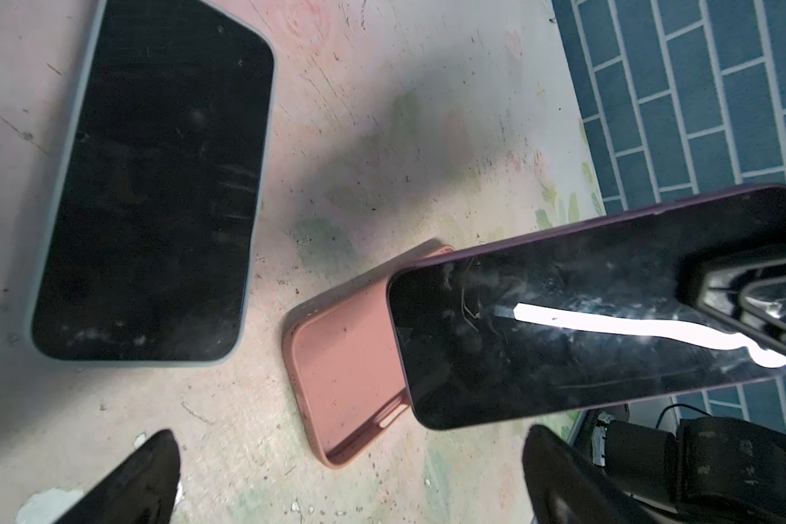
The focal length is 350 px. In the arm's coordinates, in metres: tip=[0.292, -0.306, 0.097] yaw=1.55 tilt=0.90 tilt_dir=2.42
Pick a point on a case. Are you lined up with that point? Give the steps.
Case: pixel (337, 373)
Where the gripper would land if lowered straight down: (226, 388)
Error right in the picture ≈ 0.061 m
Error up in the picture ≈ -0.001 m
Picture right, in the arm's axes = (cos(yaw), sin(yaw)) = (cos(1.55), sin(1.55)) = (0.021, 1.000)
Picture up, in the arm's axes = (-sin(yaw), cos(yaw)) = (-1.000, 0.021)
Move = error right × picture right + error up × picture up = 0.061 × (0.021, 1.000) + (-0.001) × (-1.000, 0.021) = (0.002, 0.061) m
New position = tip + move = (0.292, -0.306) + (0.002, 0.061) = (0.294, -0.245) m
Distance to move = √(0.002² + 0.061²) = 0.061 m
Lined up (within 0.02 m)? 0.061 ≥ 0.02, so no
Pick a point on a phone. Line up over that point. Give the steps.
Phone: pixel (567, 330)
Where the gripper would land if lowered straight down: (226, 388)
Error right in the picture ≈ 0.081 m
Error up in the picture ≈ 0.025 m
Picture right, in the arm's axes = (cos(yaw), sin(yaw)) = (cos(1.55), sin(1.55)) = (0.021, 1.000)
Picture up, in the arm's axes = (-sin(yaw), cos(yaw)) = (-1.000, 0.021)
Move = error right × picture right + error up × picture up = 0.081 × (0.021, 1.000) + 0.025 × (-1.000, 0.021) = (-0.023, 0.082) m
New position = tip + move = (0.292, -0.306) + (-0.023, 0.082) = (0.269, -0.224) m
Distance to move = √((-0.023)² + 0.082²) = 0.085 m
Lined up before the move (within 0.02 m)? 0.085 ≥ 0.02, so no
